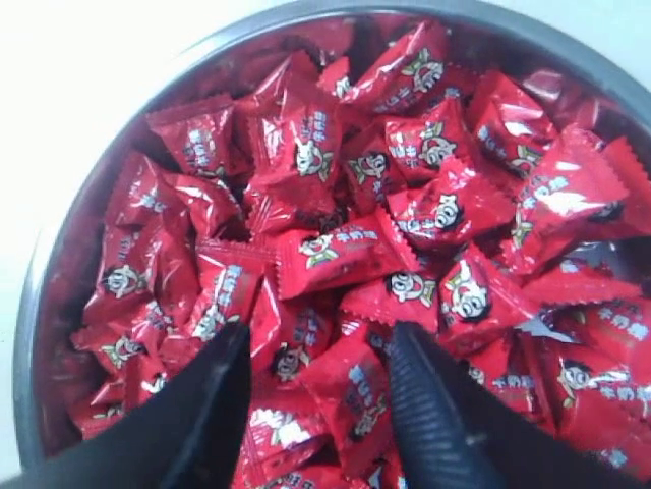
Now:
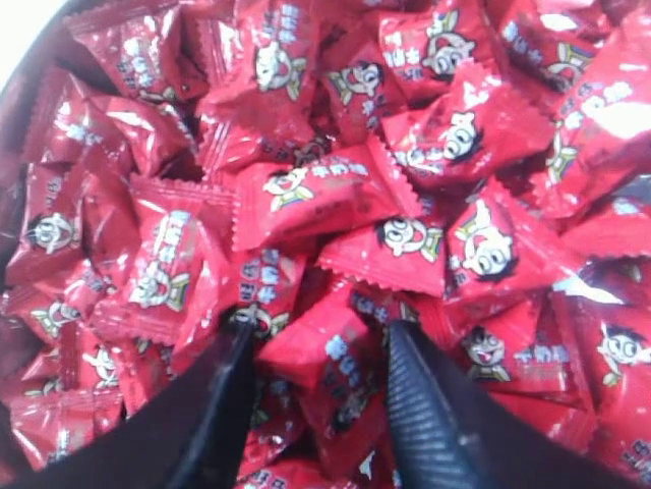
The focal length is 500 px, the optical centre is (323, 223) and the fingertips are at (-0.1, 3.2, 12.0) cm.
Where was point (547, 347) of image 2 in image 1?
[517, 376]
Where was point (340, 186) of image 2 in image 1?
[358, 249]
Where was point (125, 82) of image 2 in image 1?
[187, 162]
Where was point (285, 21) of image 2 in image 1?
[317, 125]
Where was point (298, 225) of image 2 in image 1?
[327, 279]
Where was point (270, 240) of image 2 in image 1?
[306, 291]
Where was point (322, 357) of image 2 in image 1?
[345, 380]
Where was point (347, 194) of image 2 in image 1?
[363, 254]
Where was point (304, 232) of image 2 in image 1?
[331, 284]
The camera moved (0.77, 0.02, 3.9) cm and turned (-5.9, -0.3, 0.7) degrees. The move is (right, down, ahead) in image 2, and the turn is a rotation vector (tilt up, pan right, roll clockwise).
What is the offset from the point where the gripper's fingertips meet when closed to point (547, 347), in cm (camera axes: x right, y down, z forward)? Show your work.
Same point in image 1: (517, 376)
Lens distortion: small
With the camera's turn undone = (517, 376) rotated by (5.9, 0.3, -0.7) degrees = (517, 319)
Shift in x = 517 − 547 = -30 px
Pixels from centre = 517 − 323 = 194 px
Depth = (focal length × move right − pixels from centre × move ahead) ÷ shift = (500 × 0.77 − 194 × 3.9) ÷ (-30) = (385 − 756.6) ÷ (-30) = -371.6 ÷ (-30) = 12.4 cm
Right of the camera = (x − centre x) × depth ÷ focal length = (547 − 323) × 12.4 ÷ 500 = 5.6 cm
Down from the camera = (y − centre y) × depth ÷ focal length = (347 − 223) × 12.4 ÷ 500 = 3.1 cm
From the fingertips = (right, down, depth) − fingertips = (5.6, 3.1, 12.4) − (-0.1, 3.2, 12.0) = (5.7, -0.1, 0.4) cm
Would closing now pinch that exact spot? no
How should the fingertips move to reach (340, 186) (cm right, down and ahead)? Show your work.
Same point in image 1: (358, 249)
Lens distortion: small
With the camera's turn undone = (358, 249) rotated by (5.9, 0.3, -0.7) degrees = (361, 197)
Shift in x = 361 − 340 = 21 px
Pixels from centre = 361 − 323 = 38 px
Depth = (focal length × move right − pixels from centre × move ahead) ÷ shift = (500 × 0.77 − 38 × 3.9) ÷ 21 = (385 − 148.2) ÷ 21 = 236.8 ÷ 21 = 11.3 cm
Right of the camera = (x − centre x) × depth ÷ focal length = (340 − 323) × 11.3 ÷ 500 = 0.4 cm
Down from the camera = (y − centre y) × depth ÷ focal length = (186 − 223) × 11.3 ÷ 500 = -0.8 cm
From the fingertips = (right, down, depth) − fingertips = (0.4, -0.8, 11.3) − (-0.1, 3.2, 12.0) = (0.5, -4.0, -0.7) cm
Would closing now pinch that exact spot? no
